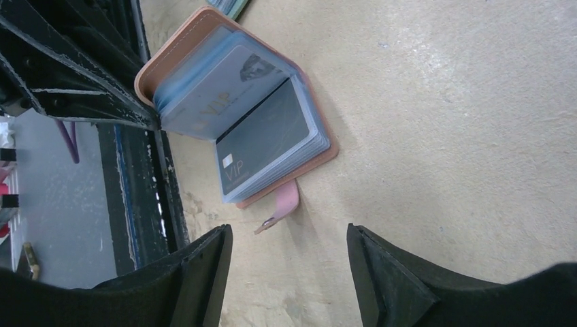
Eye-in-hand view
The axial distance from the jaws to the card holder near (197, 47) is 8.1cm.
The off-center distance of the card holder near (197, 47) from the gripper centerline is 5.2cm to the left.
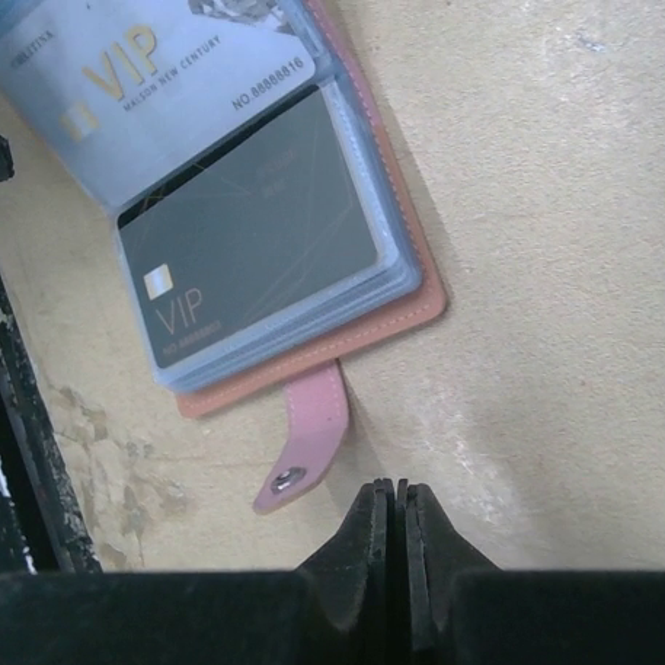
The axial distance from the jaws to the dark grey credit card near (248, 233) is 6.8cm.
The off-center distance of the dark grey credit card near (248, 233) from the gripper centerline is 4.4cm to the left.
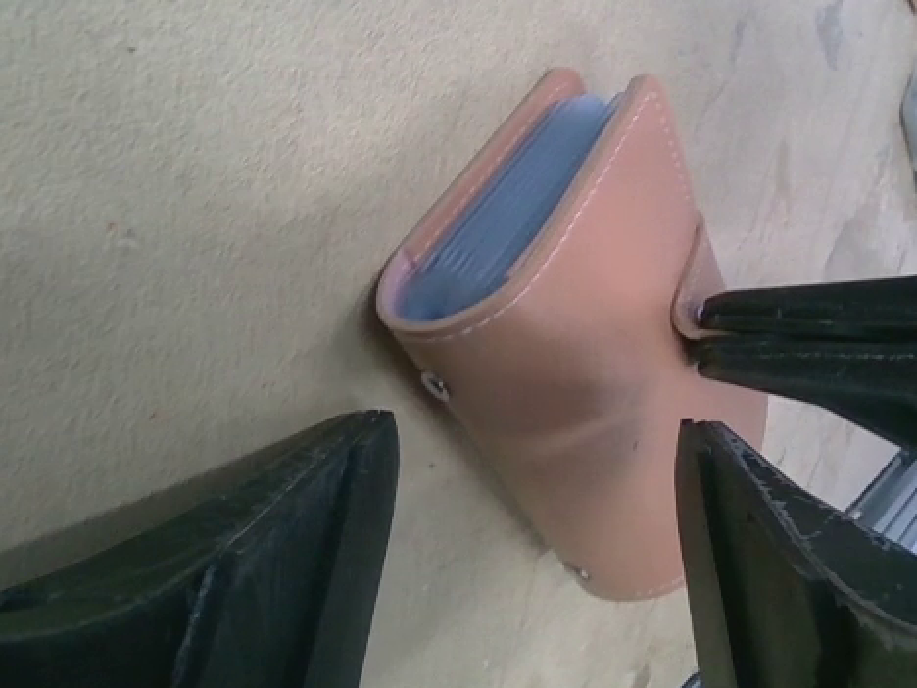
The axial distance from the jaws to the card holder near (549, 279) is 1.4cm.
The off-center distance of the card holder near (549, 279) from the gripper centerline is 0.3cm to the right.
